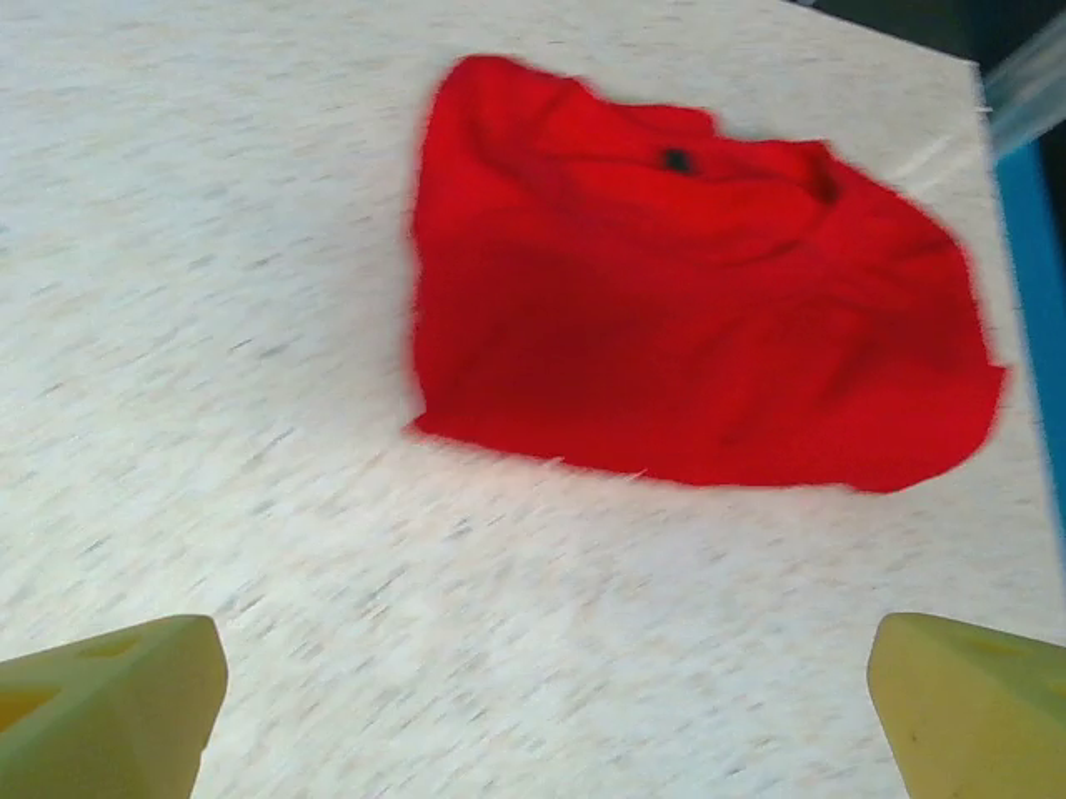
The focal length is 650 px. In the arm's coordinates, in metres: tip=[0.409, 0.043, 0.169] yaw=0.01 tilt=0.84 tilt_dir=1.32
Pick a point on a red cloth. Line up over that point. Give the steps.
Red cloth: pixel (663, 298)
Going straight down, the gripper lands at: (424, 642)
Error right in the image ≈ 0.088 m
Error up in the image ≈ 0.133 m
Image right, in the arm's axes = (cos(yaw), sin(yaw)) = (cos(0.01), sin(0.01)) = (1.000, 0.010)
Image up, in the arm's axes = (-sin(yaw), cos(yaw)) = (-0.010, 1.000)
Move = error right × image right + error up × image up = 0.088 × (1.000, 0.010) + 0.133 × (-0.010, 1.000) = (0.087, 0.134) m
Target = tip + move = (0.409, 0.043) + (0.087, 0.134) = (0.496, 0.177) m
Distance to move = √(0.087² + 0.134²) = 0.160 m
Already lined up (within 0.02 m)? 0.160 ≥ 0.02, so no
